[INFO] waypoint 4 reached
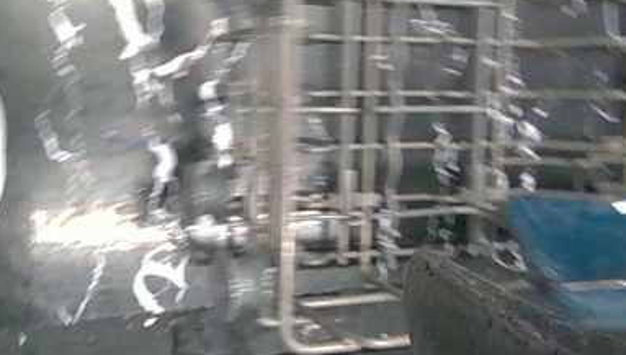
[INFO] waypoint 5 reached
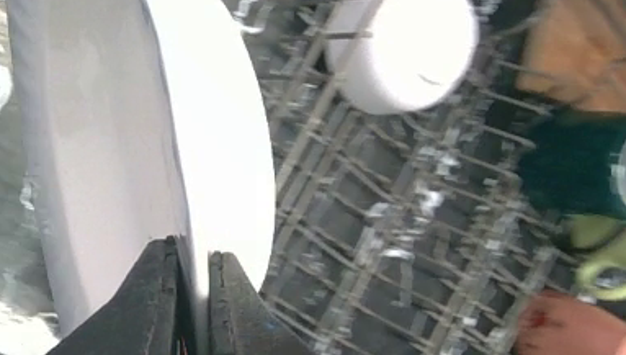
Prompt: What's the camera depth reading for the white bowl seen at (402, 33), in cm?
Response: 45.9 centimetres

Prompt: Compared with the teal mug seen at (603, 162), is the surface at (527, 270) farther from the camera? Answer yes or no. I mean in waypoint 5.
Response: yes

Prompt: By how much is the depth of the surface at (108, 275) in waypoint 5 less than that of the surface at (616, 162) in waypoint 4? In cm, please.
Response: 29.4 centimetres

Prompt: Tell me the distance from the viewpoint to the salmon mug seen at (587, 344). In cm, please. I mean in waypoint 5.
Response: 61.3 centimetres

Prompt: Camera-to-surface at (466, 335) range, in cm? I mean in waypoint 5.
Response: 63.2 centimetres

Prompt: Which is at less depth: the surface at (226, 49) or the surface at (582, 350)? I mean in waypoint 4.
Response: the surface at (582, 350)

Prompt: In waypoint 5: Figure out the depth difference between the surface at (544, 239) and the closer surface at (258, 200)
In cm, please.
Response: 51.3 centimetres

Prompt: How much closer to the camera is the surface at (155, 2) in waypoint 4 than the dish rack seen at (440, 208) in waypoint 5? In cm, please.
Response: 25.1 centimetres

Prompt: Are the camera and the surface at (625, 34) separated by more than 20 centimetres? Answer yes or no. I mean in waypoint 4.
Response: yes

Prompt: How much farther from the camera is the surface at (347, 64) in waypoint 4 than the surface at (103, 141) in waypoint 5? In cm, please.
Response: 21.0 centimetres

